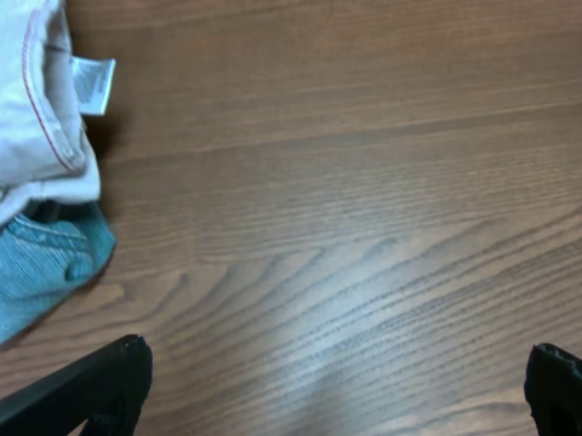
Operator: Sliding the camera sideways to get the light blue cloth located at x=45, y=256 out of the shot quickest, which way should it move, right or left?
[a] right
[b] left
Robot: a
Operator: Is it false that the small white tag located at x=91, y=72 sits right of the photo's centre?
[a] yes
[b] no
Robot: a
